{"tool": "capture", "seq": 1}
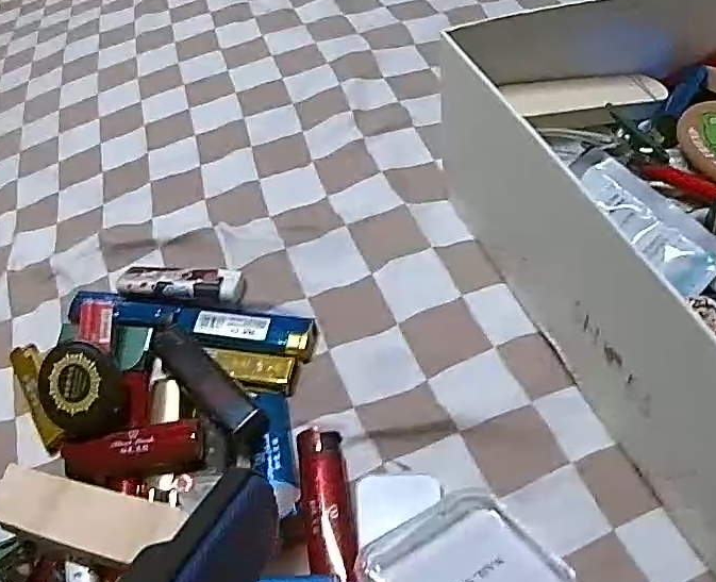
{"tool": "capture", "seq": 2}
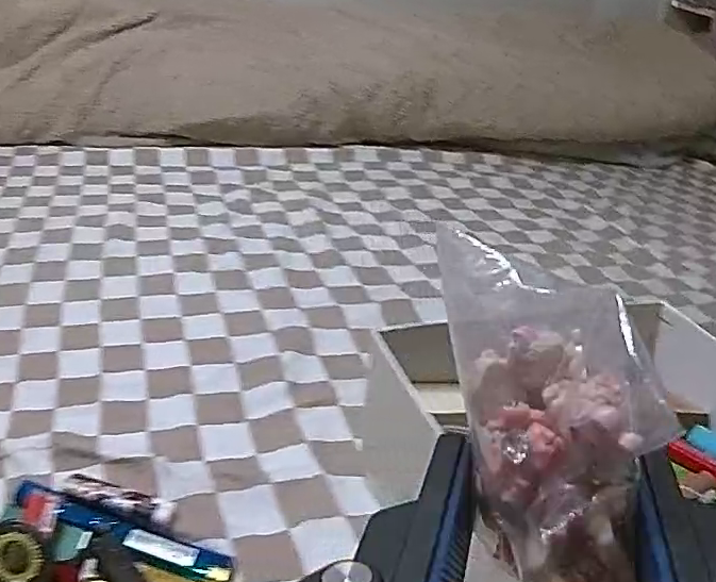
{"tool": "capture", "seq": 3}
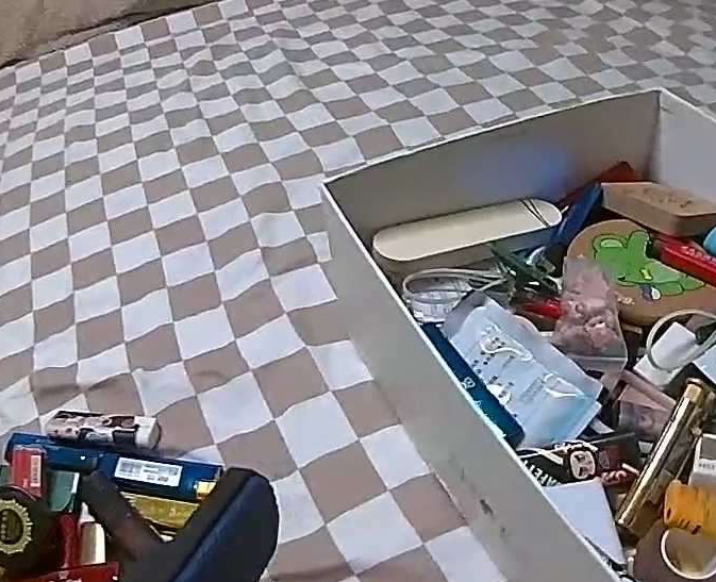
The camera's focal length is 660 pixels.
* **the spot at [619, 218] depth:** 412 millimeters
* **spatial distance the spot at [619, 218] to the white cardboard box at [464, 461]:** 222 millimeters
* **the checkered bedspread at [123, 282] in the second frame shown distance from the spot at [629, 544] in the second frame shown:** 622 millimeters
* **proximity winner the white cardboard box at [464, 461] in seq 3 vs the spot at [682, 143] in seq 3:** The white cardboard box at [464, 461] in seq 3
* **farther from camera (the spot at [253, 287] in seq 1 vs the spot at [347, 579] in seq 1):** The spot at [253, 287] in seq 1
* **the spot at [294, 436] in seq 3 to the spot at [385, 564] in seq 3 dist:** 96 millimeters
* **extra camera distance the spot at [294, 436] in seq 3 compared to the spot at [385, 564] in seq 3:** 63 millimeters
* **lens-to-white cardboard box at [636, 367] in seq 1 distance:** 246 millimeters
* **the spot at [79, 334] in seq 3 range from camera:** 459 millimeters
